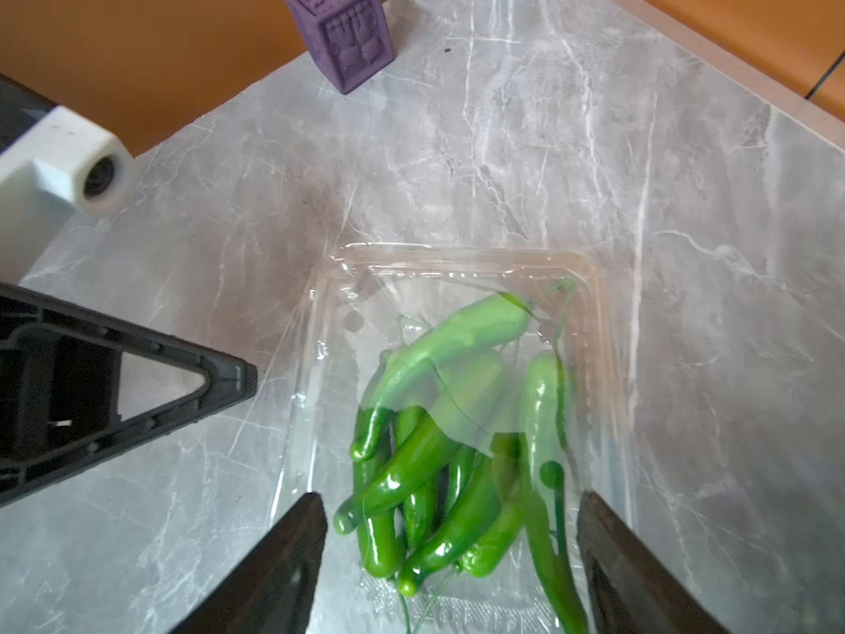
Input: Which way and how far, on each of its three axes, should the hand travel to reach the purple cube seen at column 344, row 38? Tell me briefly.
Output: 8.4 cm to the left, 14.0 cm up and 27.3 cm forward in the gripper frame.
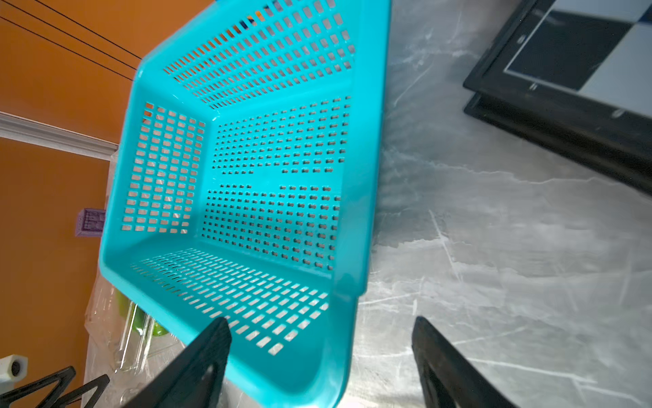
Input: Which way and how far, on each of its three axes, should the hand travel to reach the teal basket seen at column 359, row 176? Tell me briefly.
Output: 1.8 cm to the right, 4.9 cm up and 3.9 cm forward in the gripper frame.
